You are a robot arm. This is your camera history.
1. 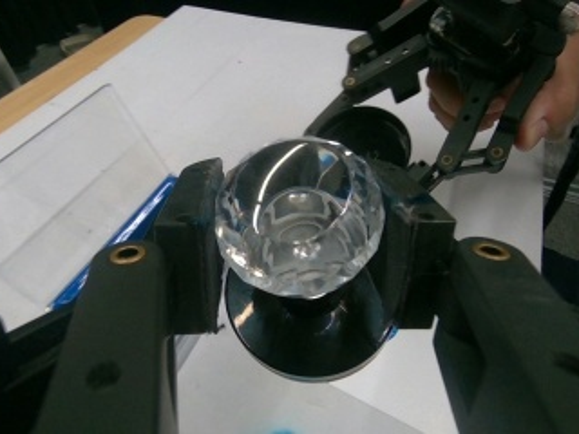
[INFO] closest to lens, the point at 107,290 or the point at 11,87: point at 107,290
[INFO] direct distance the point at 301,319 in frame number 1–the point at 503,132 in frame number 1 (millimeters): 156
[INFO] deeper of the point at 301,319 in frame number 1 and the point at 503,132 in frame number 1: point at 503,132 in frame number 1
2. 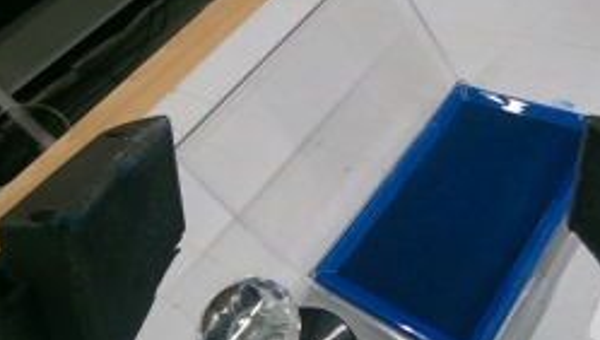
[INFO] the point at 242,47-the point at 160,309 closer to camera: point at 160,309
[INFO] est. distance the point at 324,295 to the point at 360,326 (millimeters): 25
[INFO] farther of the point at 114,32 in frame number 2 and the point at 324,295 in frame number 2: point at 114,32 in frame number 2
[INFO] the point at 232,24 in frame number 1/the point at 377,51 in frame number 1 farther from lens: point at 232,24 in frame number 1
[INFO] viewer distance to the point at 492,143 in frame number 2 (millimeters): 246
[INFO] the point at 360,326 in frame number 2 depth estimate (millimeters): 228
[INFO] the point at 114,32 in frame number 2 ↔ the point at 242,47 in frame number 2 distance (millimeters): 1674
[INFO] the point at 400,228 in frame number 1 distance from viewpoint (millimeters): 87
